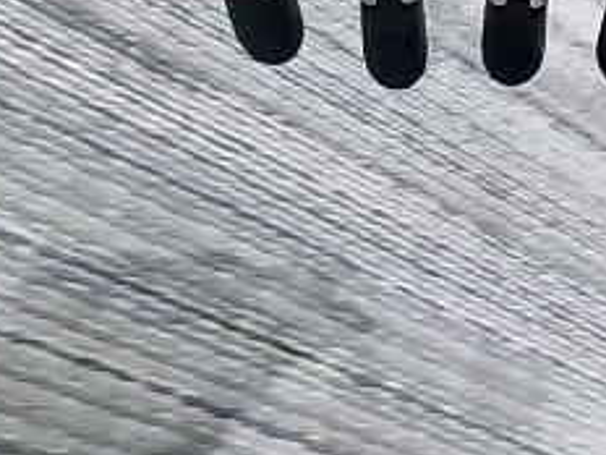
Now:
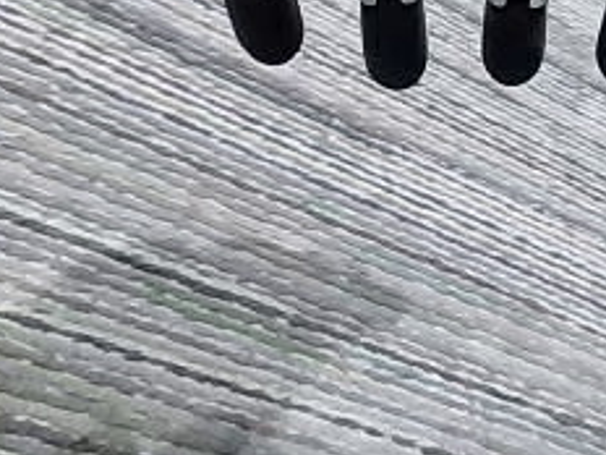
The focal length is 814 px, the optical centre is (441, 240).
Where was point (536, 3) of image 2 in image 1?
on the gripper
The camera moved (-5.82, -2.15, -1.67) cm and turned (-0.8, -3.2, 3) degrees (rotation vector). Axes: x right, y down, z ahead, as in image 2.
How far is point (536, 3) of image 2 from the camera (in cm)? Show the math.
Same point in image 1: it moves with the camera, so can't triangulate
Depth by eye ≈ 17.1 cm
